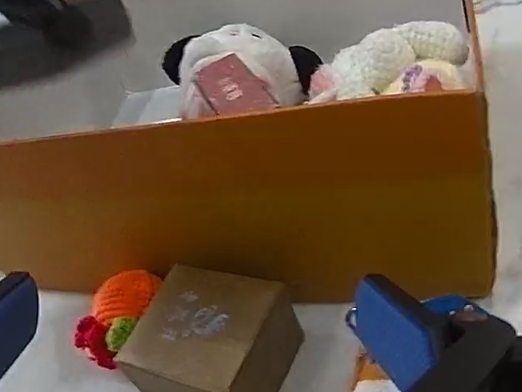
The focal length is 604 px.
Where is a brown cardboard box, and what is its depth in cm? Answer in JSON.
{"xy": [214, 340], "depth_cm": 23.6}
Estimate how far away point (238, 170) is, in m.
0.24
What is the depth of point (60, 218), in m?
0.30
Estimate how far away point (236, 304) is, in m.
0.25
